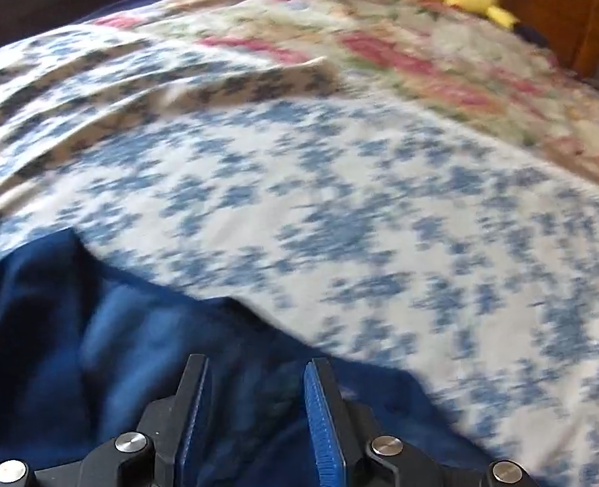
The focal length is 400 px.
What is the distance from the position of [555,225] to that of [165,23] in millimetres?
753

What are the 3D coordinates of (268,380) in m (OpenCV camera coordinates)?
(-0.016, 0.072, 0.204)

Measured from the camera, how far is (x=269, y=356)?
0.212 meters

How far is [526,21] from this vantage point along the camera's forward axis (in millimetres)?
1250

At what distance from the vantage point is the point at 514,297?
31.5 centimetres

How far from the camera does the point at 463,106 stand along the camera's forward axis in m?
0.631

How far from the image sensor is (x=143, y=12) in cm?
74.1

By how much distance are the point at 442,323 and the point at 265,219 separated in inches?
6.35

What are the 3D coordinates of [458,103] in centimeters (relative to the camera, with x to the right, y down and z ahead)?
(27.9, -24.2, 63.3)

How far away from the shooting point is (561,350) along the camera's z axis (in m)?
0.278

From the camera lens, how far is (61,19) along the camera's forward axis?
1078 millimetres

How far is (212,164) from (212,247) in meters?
0.110

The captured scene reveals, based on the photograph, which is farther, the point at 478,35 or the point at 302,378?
the point at 478,35

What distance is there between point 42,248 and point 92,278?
0.134 feet

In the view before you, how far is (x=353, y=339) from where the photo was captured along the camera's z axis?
259mm

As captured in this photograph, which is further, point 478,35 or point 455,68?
point 478,35

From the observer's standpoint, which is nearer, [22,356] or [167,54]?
[22,356]
